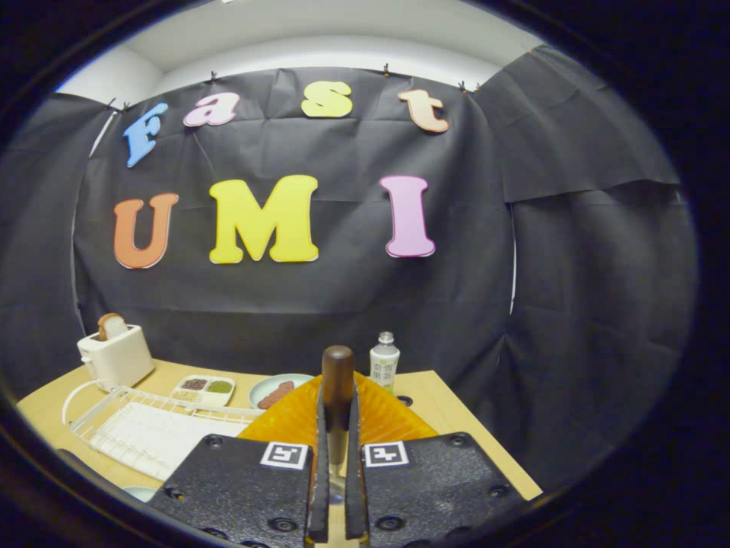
Prompt: The counter @ (439,403) is it farther from camera than the point at (423,336)?
Response: no

Prompt: The point at (252,390) is how far from the counter @ (439,403)? (Unit: cm) Digits only.
Response: 45.6

Prompt: At what distance from the camera does the point at (244,268) appear? (Unit: cm) Digits only.
Response: 68.3

Prompt: Along the viewing direction, how far away is the point at (252,390)? (Unit: cm) Digits only.
Response: 47.9

Prompt: Depth of the point at (223,363) from the viewer? (Unit: cm) Digits only.
Response: 67.0

Prompt: How far away from the viewer does the point at (375,333) sit? (Unit: cm) Digits only.
Response: 76.4

